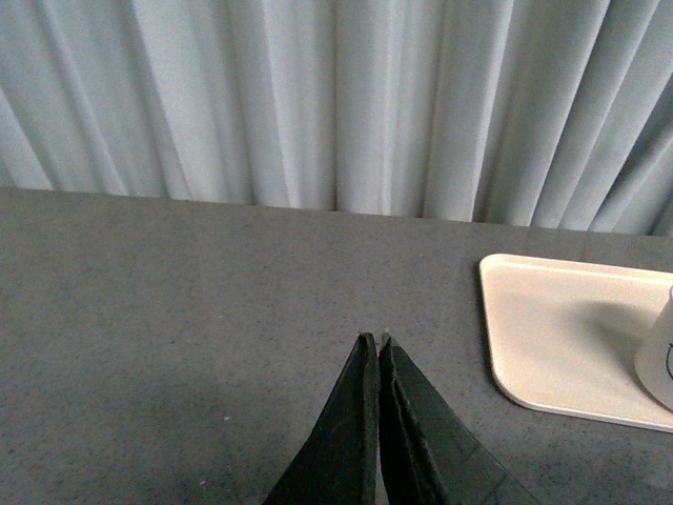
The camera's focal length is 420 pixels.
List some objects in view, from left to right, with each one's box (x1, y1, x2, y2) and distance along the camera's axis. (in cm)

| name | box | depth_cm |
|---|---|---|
| gray curtain | [0, 0, 673, 236] | 52.3 |
| beige tray | [480, 255, 673, 432] | 41.4 |
| white cup | [635, 287, 673, 410] | 34.8 |

